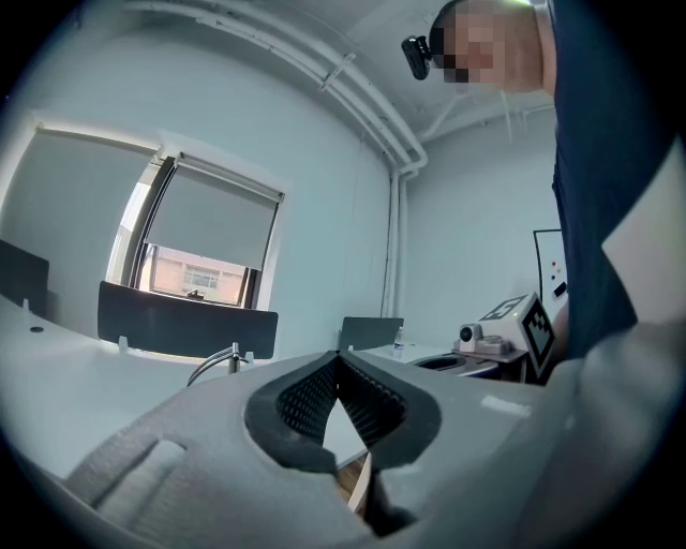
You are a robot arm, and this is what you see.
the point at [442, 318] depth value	1.29 meters
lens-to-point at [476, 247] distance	1.20 meters
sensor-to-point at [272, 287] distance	0.81 meters
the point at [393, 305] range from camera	1.49 meters
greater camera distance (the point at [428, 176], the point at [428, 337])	the point at [428, 176]
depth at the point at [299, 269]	0.93 meters
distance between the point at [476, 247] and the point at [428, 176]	1.04 meters
